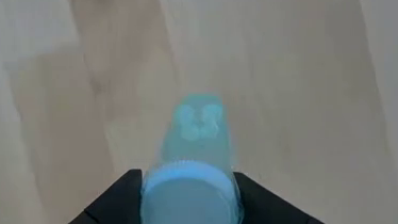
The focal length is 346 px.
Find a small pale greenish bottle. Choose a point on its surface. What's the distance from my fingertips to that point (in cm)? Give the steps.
Where the fingertips would meet: pixel (188, 189), depth: about 11.0 cm
Small pale greenish bottle: pixel (190, 181), depth: about 8.5 cm
Forward = object depth - fingertip depth = 8.5 - 11.0 = -2.5 cm
Right of the fingertips: about -0.2 cm
Down from the fingertips: about -0.6 cm
Straight-line distance = sqrt(forward^2 + right^2 + down^2) = sqrt((-2.5)^2 + (-0.2)^2 + (-0.6)^2) = 2.6 cm
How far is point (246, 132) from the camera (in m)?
0.179
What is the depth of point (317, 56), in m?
0.169
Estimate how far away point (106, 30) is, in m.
0.185
